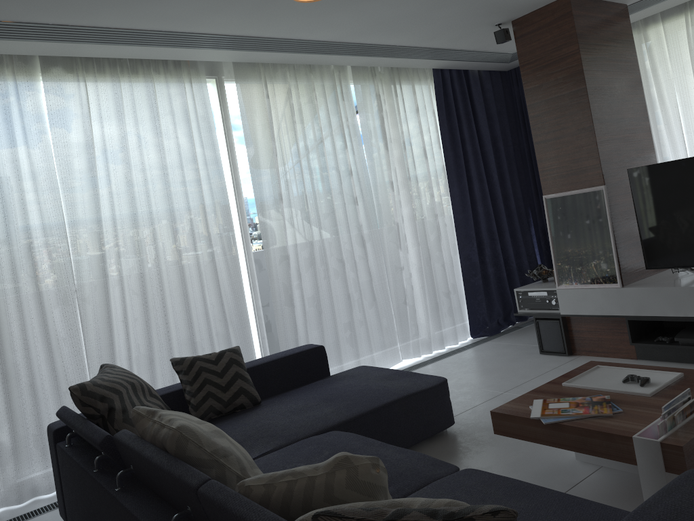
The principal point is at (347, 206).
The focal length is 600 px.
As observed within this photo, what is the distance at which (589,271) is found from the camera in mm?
4238

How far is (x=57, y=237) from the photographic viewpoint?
3633 mm

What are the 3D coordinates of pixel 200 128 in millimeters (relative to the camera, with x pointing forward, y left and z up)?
(4292, 1047, 562)

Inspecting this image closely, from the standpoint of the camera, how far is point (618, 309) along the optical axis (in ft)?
13.4

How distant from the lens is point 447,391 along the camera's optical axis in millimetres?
3343

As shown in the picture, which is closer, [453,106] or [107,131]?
[107,131]

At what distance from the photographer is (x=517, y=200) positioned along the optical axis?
6.19 meters

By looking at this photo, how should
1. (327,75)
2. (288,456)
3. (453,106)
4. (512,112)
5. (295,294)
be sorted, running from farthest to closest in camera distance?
(512,112), (453,106), (327,75), (295,294), (288,456)

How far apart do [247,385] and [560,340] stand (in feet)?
7.99

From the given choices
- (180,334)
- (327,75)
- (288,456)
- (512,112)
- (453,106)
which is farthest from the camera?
(512,112)

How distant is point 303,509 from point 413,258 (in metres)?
3.82

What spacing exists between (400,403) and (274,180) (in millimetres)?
1997

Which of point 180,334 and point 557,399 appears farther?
point 180,334

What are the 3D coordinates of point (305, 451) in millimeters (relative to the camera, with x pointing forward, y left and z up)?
(2545, 174, -1038)

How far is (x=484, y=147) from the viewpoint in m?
5.95

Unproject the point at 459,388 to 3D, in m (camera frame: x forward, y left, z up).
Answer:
(4.12, -0.77, -1.25)

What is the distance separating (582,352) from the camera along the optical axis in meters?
4.40

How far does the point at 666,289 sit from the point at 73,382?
3714mm

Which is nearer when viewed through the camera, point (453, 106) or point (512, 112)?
point (453, 106)

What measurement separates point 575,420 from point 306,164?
2931 millimetres

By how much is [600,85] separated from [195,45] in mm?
2804

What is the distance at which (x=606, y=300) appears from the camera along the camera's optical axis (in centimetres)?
414

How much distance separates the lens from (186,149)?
4199 millimetres
